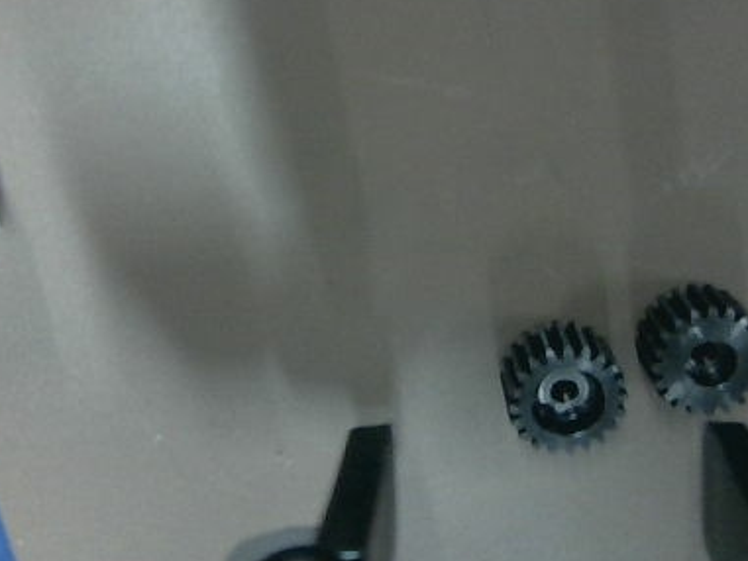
[request] What's the depth to the gear at (560, 373), in inches? Round it. Tell me briefly.
[reply] Seen from the camera, the gear at (560, 373) lies at a depth of 6 inches.
